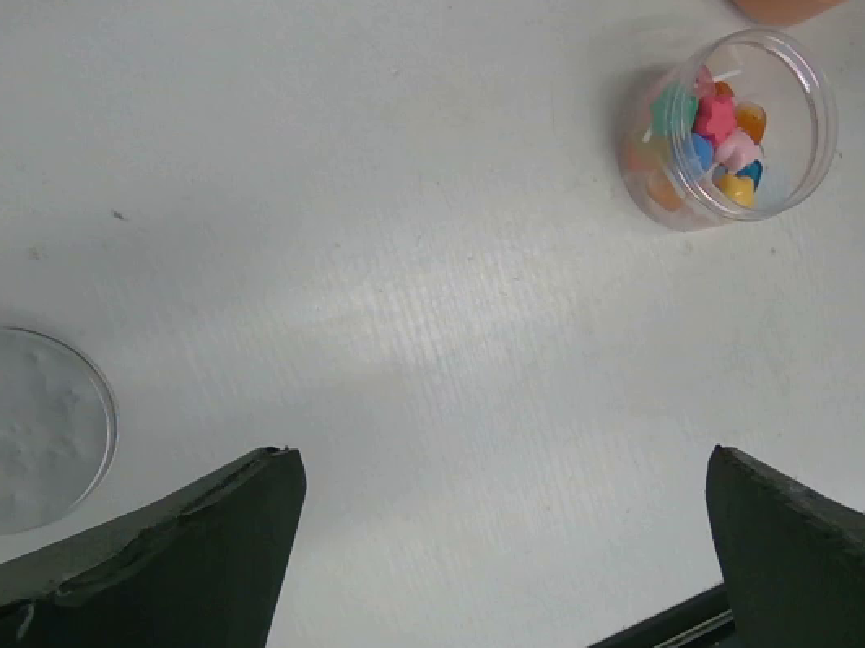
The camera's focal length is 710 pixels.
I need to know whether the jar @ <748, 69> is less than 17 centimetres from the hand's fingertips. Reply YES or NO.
NO
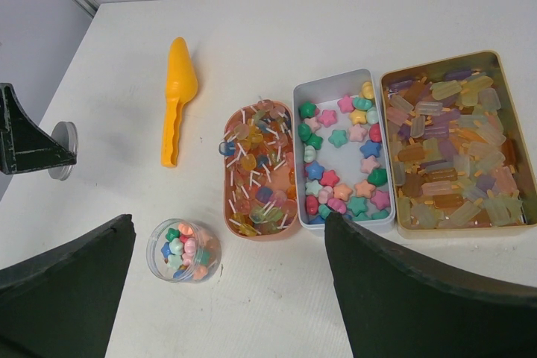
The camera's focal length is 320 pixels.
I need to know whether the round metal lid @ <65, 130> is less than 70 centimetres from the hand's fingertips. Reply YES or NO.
YES
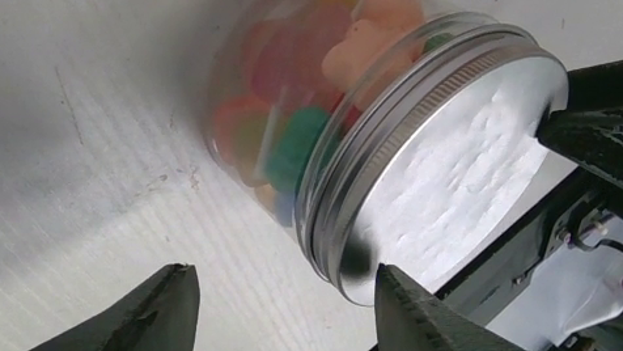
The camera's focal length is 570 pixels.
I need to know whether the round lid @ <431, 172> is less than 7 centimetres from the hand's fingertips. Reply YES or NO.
YES
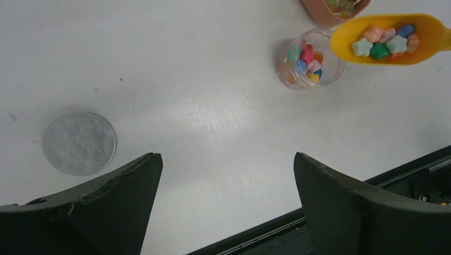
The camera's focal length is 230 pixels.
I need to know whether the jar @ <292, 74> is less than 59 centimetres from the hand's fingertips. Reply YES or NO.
YES
